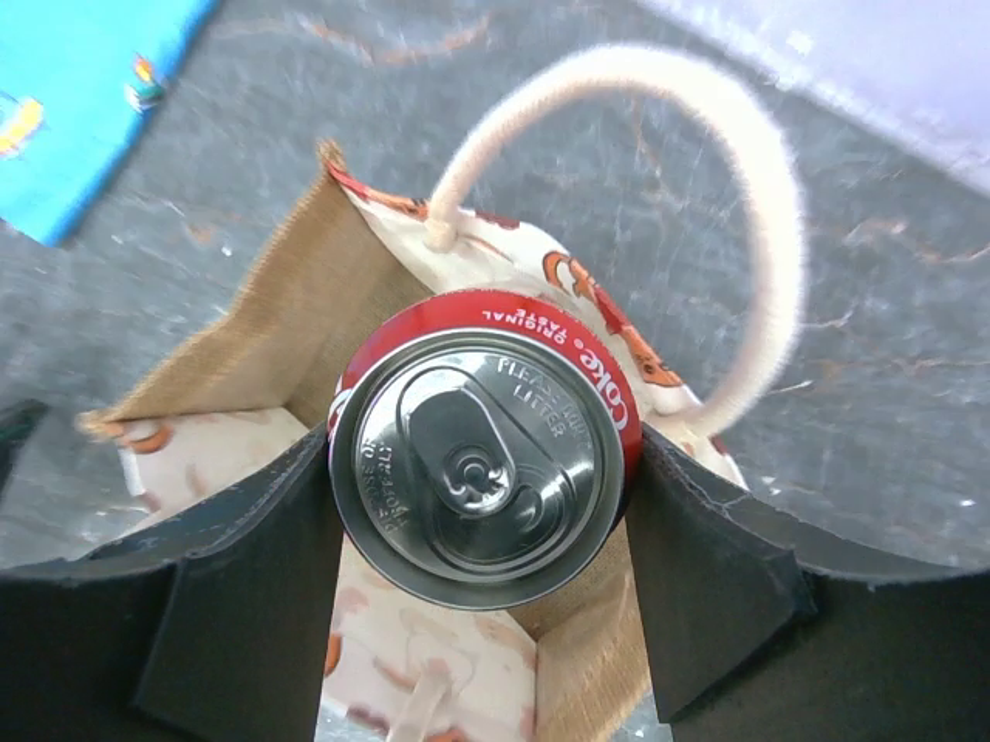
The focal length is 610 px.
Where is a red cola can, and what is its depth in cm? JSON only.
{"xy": [486, 433], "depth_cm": 11.2}
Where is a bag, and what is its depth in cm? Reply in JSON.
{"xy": [359, 251], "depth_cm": 27.5}
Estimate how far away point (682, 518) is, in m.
0.099
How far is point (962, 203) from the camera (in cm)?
34.6
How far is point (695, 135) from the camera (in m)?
0.358
